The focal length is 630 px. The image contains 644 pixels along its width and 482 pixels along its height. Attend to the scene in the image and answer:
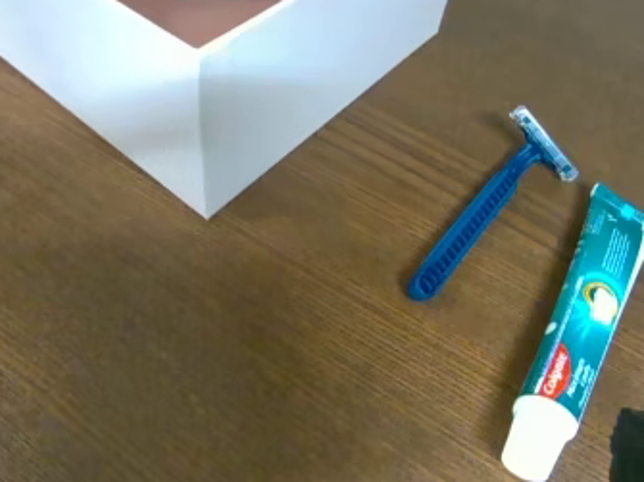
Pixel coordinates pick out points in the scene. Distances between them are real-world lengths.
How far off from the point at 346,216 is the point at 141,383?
11.6 centimetres

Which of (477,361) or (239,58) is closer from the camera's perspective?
(239,58)

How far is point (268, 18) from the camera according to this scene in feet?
0.72

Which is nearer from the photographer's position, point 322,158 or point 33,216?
point 33,216

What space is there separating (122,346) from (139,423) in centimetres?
3.1

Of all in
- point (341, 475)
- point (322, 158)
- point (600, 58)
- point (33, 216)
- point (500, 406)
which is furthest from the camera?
point (600, 58)

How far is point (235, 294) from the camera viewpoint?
0.26 m

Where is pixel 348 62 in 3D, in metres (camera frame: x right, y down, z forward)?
(0.012, -0.085, 0.295)

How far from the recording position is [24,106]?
0.30 meters

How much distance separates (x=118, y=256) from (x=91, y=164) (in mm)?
55

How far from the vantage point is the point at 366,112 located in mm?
325

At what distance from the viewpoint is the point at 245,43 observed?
0.22 m

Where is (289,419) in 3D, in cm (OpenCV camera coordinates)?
(-1.2, 6.5, 23.0)

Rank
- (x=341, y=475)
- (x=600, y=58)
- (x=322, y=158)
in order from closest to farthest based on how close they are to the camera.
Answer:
(x=341, y=475)
(x=322, y=158)
(x=600, y=58)

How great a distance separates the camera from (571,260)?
28.6 centimetres

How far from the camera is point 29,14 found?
0.852 ft

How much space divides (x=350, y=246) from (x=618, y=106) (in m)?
0.18

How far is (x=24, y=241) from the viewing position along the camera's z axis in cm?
25.8

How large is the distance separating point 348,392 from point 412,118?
154mm

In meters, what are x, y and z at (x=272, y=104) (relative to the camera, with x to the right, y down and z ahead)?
(-0.021, -0.058, 0.261)

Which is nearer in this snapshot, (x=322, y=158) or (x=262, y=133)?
(x=262, y=133)

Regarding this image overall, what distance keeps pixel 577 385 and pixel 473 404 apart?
37 mm

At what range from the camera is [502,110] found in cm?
33.8
